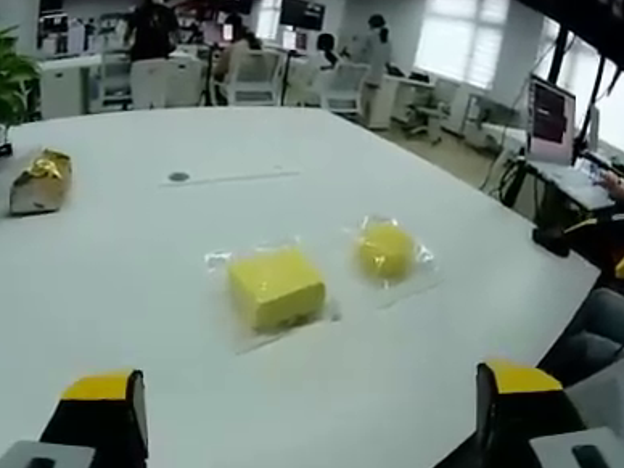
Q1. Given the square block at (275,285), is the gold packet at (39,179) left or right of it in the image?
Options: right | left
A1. left

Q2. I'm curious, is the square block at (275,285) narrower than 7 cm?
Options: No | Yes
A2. No

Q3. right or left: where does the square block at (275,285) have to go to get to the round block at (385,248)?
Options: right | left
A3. right

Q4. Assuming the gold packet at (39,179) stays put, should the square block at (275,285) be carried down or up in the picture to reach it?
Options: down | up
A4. up

